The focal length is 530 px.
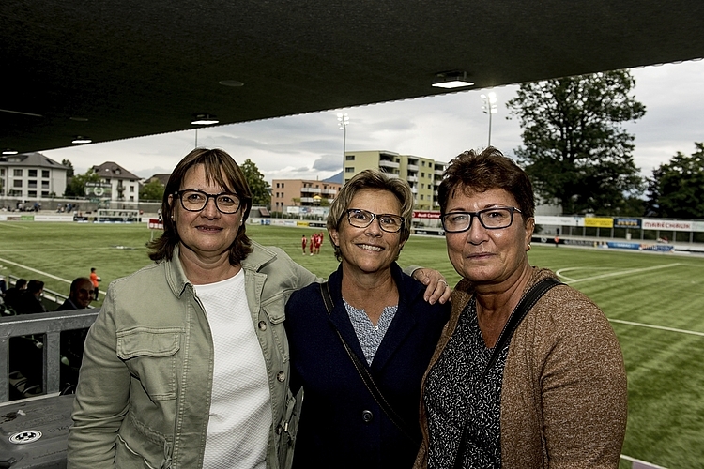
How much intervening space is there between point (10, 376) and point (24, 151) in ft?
38.2

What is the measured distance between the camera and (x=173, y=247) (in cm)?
231

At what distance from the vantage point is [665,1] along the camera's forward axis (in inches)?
127

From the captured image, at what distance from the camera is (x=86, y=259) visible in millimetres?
26203

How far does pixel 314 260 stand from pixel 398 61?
23.9 meters

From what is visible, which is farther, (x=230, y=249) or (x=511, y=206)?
(x=230, y=249)

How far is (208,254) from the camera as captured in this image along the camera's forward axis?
7.38 feet

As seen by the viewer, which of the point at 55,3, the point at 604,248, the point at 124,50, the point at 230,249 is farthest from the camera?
the point at 604,248

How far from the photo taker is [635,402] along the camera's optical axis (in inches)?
346

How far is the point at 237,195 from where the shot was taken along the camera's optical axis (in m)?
2.28

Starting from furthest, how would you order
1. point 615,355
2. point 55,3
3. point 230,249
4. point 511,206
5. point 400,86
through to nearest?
1. point 400,86
2. point 55,3
3. point 230,249
4. point 511,206
5. point 615,355

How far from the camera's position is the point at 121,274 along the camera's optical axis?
842 inches

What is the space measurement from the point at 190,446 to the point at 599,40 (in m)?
3.93

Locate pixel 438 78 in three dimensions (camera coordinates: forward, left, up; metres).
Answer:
(5.42, -0.88, 1.59)

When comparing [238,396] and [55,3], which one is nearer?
[238,396]

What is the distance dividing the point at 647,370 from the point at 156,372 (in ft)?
36.4

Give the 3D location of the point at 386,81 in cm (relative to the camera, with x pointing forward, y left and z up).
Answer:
(567, -36, 163)

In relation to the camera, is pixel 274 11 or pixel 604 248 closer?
pixel 274 11

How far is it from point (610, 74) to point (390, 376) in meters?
56.1

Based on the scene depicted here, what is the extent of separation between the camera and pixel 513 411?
5.62 feet

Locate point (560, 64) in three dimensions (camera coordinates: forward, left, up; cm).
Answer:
(479, -188, 153)

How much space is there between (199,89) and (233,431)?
5188 millimetres

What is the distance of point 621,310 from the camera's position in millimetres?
17203
